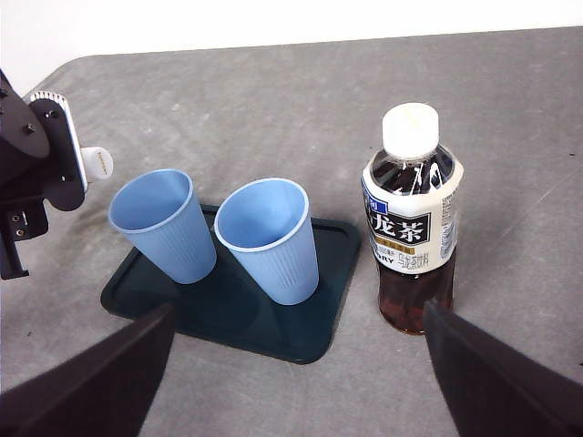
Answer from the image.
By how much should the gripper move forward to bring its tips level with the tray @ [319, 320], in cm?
21.6 cm
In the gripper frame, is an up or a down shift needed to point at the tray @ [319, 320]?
down
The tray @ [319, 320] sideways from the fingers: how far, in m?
right: 0.019 m
